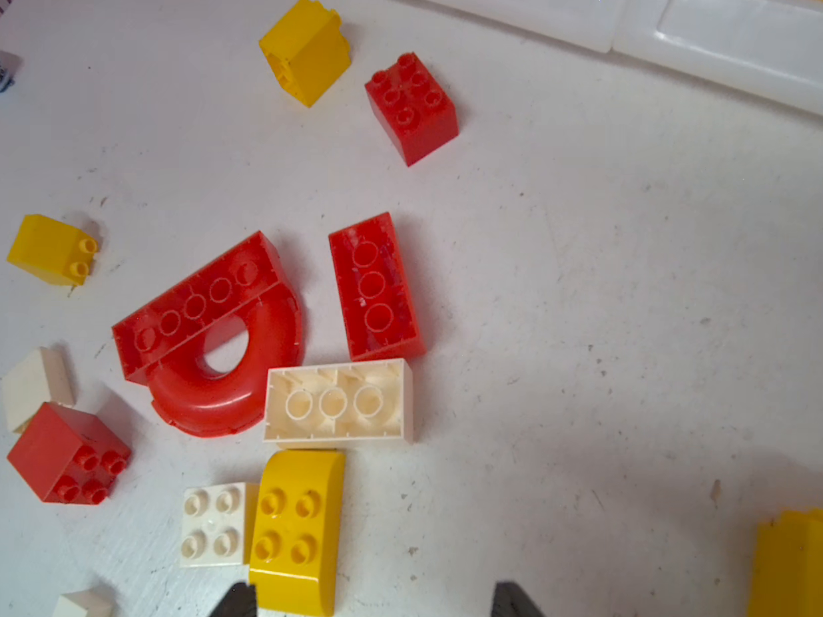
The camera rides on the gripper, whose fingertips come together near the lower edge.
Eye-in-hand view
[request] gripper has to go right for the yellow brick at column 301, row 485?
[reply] no
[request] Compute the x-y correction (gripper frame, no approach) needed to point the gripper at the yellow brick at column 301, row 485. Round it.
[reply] Shift 3 cm to the left and 5 cm down.
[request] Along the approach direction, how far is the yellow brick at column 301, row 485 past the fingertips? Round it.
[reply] It's 9 cm.
